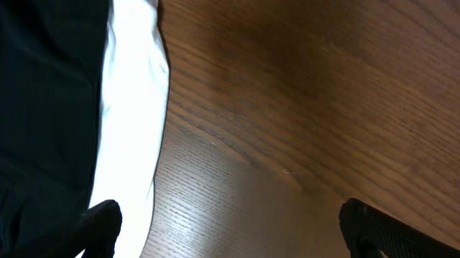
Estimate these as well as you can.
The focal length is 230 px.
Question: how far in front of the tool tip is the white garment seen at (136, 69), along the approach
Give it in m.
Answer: Around 0.149 m

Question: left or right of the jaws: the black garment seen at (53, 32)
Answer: Left

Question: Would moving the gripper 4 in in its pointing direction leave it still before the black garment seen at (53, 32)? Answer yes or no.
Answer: Yes

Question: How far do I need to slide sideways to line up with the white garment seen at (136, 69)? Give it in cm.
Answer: 8.8 cm to the left

